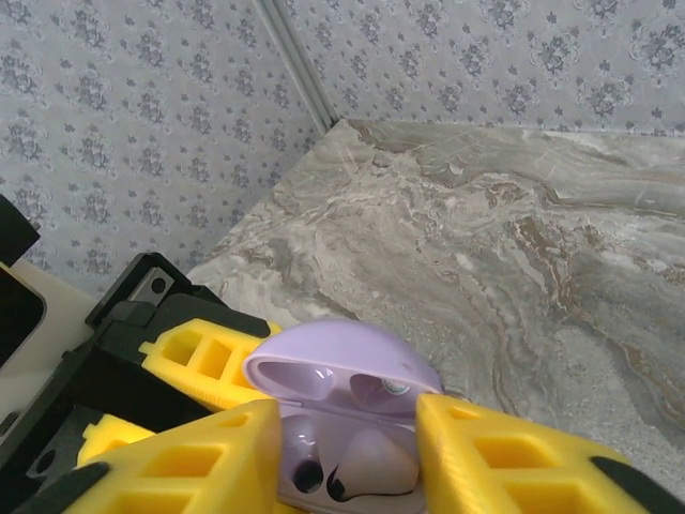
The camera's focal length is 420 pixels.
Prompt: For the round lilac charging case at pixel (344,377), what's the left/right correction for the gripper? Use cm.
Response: I'd say 0.1 cm left.

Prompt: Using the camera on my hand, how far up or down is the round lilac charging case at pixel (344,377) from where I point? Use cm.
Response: 0.8 cm up in the wrist view.

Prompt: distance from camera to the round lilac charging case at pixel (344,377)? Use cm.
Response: The camera is 9.3 cm from the round lilac charging case at pixel (344,377).

